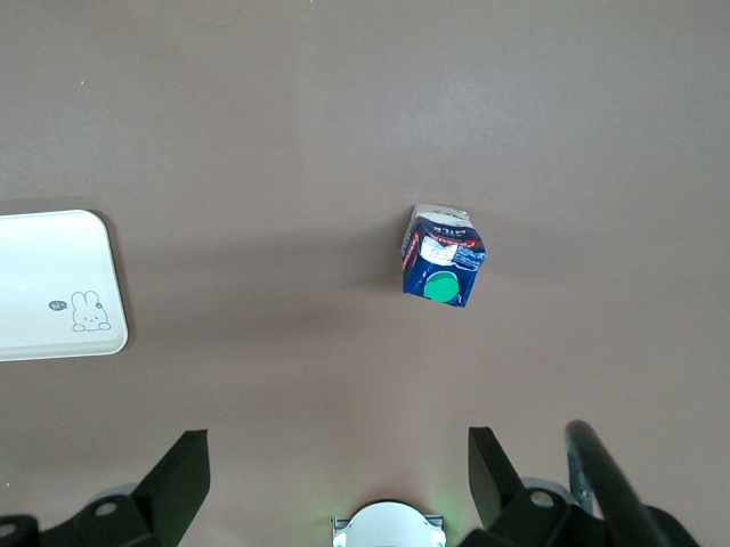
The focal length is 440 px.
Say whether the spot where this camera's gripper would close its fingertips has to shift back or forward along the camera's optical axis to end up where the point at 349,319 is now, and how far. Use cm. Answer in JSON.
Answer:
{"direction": "forward", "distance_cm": 49.4}

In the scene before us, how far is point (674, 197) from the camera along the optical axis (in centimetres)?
60.3

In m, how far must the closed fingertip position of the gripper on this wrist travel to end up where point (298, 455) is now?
0.607

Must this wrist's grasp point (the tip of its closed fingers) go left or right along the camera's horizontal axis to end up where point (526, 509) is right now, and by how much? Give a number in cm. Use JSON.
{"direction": "right", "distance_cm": 4.9}

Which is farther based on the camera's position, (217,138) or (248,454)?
(248,454)

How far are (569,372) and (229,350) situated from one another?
1.703ft

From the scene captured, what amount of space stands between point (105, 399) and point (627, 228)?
832mm

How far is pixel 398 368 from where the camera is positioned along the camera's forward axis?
0.674 metres

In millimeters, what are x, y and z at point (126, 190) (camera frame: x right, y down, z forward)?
(-342, -120, 621)

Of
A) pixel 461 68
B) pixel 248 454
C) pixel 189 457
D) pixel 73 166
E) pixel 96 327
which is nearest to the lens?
pixel 189 457

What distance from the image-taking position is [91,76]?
587 mm

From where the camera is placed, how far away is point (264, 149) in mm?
604

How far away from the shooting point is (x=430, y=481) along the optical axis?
0.719m

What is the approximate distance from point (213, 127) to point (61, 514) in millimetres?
710

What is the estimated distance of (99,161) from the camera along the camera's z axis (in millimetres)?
612

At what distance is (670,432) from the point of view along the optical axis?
68.7cm

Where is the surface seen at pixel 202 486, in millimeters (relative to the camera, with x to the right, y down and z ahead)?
(-54, 70, 144)

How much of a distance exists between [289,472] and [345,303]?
0.307 metres

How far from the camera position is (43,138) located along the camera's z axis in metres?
0.607

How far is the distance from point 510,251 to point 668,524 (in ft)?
1.824

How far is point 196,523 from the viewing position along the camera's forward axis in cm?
75.2

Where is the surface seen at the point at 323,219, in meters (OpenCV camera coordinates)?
(-0.063, -0.079, 0.624)

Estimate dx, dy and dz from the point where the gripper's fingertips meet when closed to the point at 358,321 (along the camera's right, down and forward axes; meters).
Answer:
(-0.003, 0.010, 0.495)

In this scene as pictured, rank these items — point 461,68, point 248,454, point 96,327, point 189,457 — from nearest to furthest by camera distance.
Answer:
point 189,457, point 461,68, point 96,327, point 248,454

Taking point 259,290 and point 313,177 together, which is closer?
point 313,177

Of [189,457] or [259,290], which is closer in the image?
[189,457]

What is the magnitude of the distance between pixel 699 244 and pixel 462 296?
416mm
